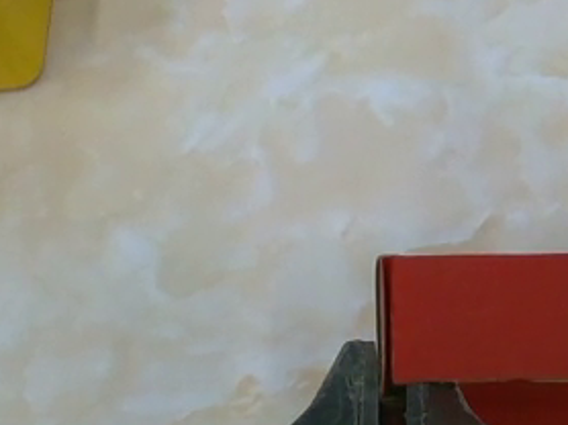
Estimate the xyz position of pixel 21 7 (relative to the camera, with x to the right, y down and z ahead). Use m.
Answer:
(-0.077, -0.061, 0.254)

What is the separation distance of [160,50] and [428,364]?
0.176 metres

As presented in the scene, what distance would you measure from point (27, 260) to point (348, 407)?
0.158m

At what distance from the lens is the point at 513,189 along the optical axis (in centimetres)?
21.9

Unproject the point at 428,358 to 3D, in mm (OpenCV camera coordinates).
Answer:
(22, 22, 118)

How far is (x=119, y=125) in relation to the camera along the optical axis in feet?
0.838

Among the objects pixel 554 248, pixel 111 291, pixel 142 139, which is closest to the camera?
pixel 554 248

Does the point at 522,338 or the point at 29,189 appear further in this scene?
the point at 29,189

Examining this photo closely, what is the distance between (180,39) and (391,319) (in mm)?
167

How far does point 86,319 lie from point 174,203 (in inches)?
1.62

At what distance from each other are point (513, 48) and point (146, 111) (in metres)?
0.114

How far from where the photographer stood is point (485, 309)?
120 mm

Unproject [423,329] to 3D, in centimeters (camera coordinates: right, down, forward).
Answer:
(2.2, 1.8, 12.0)

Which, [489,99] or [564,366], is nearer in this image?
[564,366]

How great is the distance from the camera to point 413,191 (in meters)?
0.225

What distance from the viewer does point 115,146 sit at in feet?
0.828

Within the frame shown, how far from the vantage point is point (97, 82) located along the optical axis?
0.264m

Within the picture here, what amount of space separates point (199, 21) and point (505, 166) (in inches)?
4.38

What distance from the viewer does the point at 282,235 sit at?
228 mm

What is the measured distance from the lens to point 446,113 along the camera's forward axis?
0.768 feet

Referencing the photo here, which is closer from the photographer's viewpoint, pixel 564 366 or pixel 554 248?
pixel 564 366

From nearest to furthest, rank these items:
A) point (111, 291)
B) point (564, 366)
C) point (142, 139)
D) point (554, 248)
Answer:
1. point (564, 366)
2. point (554, 248)
3. point (111, 291)
4. point (142, 139)

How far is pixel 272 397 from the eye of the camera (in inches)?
8.18
